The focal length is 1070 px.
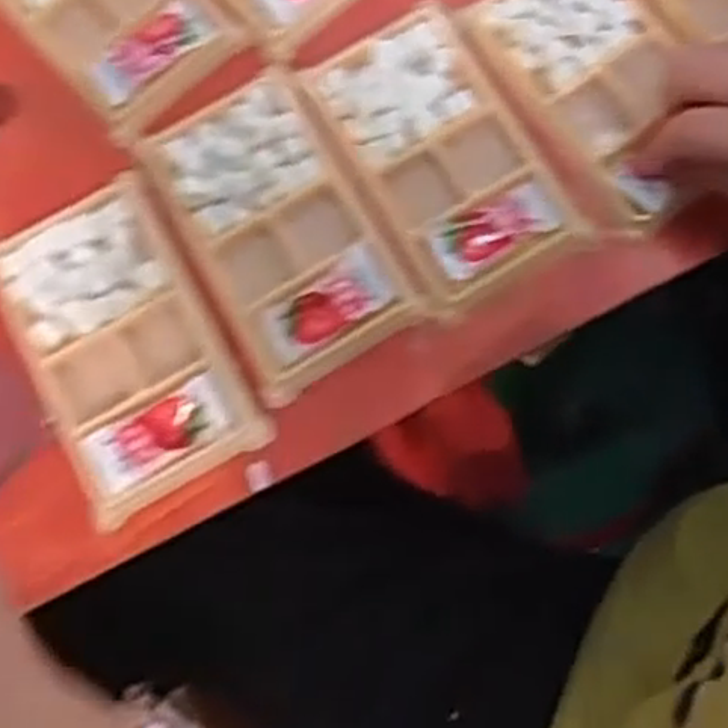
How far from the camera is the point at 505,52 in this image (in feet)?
1.59

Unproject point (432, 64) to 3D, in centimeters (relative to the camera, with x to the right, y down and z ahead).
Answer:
(3.2, -13.9, 48.2)

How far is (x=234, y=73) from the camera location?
49.6 cm

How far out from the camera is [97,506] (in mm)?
468

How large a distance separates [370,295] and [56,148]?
0.553 ft

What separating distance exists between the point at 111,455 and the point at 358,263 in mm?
132

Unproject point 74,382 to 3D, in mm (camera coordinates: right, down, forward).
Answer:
(-126, 7, 476)

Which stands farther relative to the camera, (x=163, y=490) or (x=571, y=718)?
(x=571, y=718)

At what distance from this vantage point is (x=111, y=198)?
482 millimetres

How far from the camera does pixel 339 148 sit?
0.47 metres

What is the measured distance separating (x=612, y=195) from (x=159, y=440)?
22.5 centimetres

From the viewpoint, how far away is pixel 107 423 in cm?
46.4

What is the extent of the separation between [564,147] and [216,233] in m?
0.16

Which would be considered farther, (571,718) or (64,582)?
(571,718)

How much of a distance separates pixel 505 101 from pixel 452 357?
4.64 inches

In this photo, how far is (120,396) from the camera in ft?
1.56

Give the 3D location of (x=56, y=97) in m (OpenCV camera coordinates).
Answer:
(-0.147, -0.128, 0.504)

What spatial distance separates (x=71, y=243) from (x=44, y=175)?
42mm

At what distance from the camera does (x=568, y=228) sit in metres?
0.47

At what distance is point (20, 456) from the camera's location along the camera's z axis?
0.48 meters
